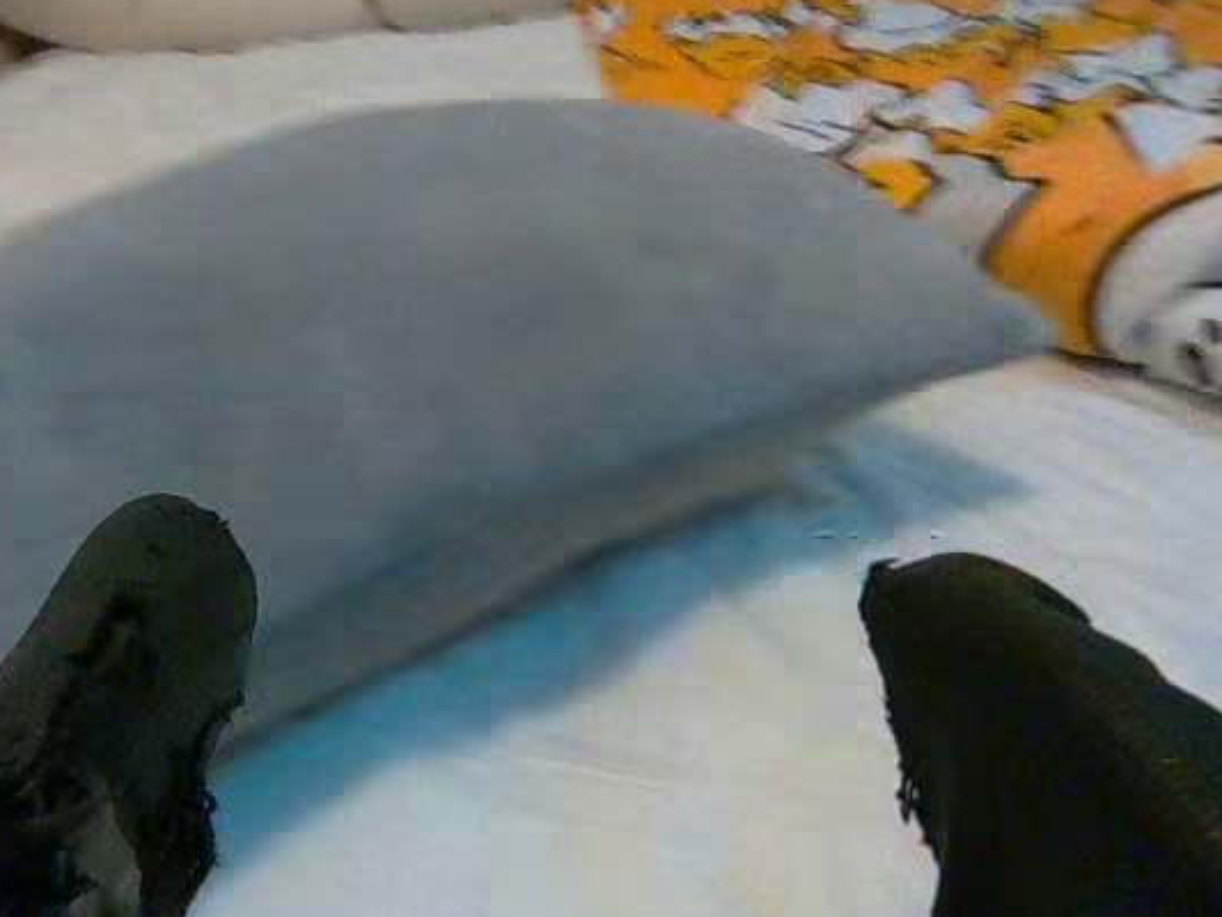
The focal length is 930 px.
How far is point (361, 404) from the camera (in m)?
0.233
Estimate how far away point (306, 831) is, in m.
0.282
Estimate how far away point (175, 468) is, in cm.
21.6
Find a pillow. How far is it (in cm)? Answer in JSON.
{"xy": [452, 351], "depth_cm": 24.3}
